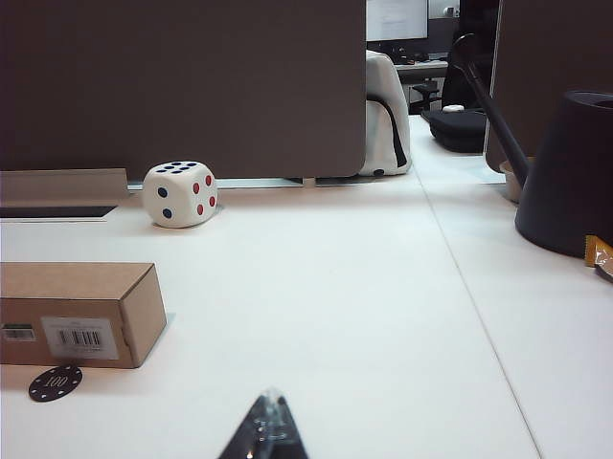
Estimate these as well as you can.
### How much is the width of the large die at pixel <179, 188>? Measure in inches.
4.1 inches.

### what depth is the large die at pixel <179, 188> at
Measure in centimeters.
61.0 centimeters.

